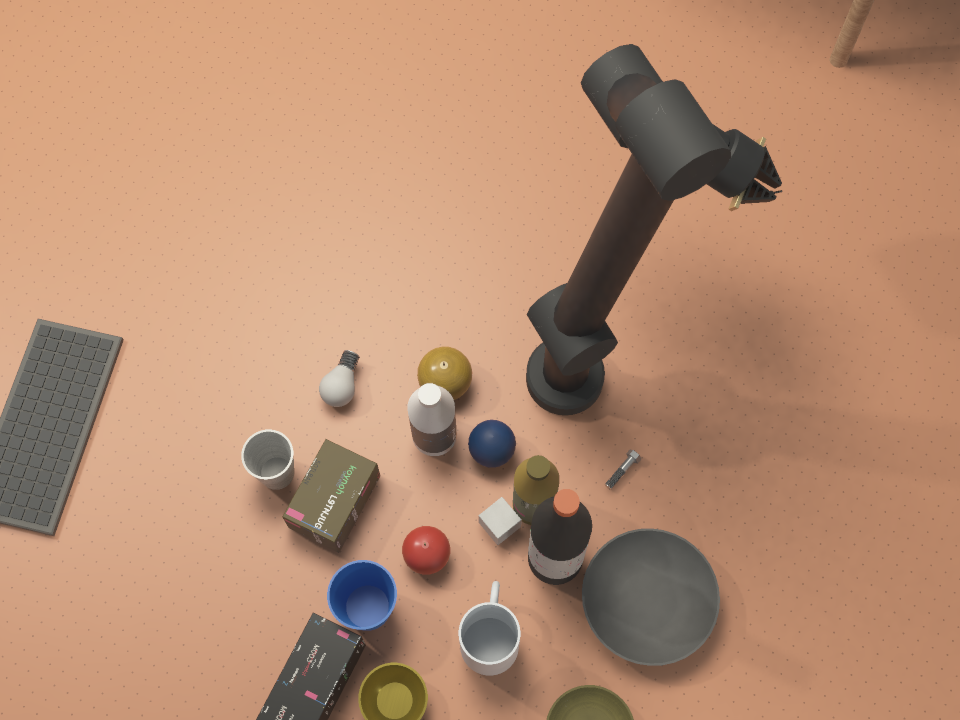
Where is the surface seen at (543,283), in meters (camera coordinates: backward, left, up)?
(-2.039, -0.094, 0.113)

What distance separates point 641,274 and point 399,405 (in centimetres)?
41.0

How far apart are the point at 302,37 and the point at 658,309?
2.365 ft

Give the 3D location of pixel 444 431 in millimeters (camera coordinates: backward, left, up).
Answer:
(-1855, 48, -96)

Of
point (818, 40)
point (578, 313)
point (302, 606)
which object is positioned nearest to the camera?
point (578, 313)

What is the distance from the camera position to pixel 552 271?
80.53 inches

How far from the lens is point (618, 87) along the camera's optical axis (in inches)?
63.47

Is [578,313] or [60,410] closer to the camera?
[578,313]

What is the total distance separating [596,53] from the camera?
217.9 centimetres

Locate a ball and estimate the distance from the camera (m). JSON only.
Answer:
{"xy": [492, 443], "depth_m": 1.883}

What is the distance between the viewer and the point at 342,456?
1880 millimetres

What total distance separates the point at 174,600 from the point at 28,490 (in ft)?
0.854

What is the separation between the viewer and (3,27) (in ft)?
7.229

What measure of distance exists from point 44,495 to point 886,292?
4.085 feet

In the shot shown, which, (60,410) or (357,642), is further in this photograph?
(60,410)

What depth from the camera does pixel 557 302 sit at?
177.0cm

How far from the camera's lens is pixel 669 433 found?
1.955 metres

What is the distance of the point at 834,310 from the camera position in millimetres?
2020
